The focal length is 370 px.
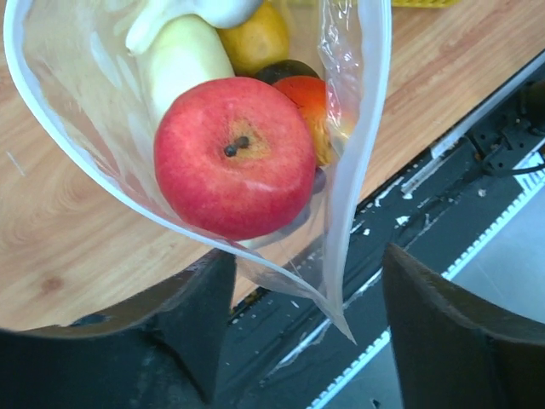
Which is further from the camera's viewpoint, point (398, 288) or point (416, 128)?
point (416, 128)

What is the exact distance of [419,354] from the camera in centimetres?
9.7

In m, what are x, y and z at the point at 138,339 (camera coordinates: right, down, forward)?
(-0.024, 0.024, 0.067)

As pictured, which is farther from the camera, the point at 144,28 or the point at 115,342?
the point at 144,28

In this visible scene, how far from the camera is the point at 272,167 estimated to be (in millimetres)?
148

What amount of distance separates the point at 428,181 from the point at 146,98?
29.9 cm

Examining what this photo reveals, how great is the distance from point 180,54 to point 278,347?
0.888 ft

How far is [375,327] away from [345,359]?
45 millimetres

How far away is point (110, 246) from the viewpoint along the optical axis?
13.26 inches

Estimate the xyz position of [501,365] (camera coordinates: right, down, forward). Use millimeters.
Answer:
(37, 26, 55)

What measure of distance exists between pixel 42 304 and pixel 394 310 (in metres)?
0.314

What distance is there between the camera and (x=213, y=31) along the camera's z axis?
26.0 centimetres

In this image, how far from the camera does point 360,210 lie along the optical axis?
1.253 ft

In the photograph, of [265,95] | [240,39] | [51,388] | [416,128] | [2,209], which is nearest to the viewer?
[51,388]

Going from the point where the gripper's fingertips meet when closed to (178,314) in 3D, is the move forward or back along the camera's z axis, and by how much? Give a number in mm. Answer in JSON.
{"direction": "back", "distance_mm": 62}

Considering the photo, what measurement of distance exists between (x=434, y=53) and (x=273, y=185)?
13.80 inches

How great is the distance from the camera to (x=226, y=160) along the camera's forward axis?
0.147m

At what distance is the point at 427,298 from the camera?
9.0cm

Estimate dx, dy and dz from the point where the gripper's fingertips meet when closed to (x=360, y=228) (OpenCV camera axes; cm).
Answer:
(7.8, 0.7, 23.1)

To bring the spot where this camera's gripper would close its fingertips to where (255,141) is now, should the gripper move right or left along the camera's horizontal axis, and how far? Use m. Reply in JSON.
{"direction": "left", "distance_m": 0.021}

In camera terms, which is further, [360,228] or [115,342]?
[360,228]

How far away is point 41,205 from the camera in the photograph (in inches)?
12.92

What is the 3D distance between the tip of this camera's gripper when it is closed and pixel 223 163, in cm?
4.9

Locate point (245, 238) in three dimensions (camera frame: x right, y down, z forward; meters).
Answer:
(-0.011, 0.014, 0.159)

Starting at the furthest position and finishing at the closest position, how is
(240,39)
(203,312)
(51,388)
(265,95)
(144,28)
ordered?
(240,39), (144,28), (265,95), (203,312), (51,388)

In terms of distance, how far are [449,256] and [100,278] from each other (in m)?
0.353

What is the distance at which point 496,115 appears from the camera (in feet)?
1.327
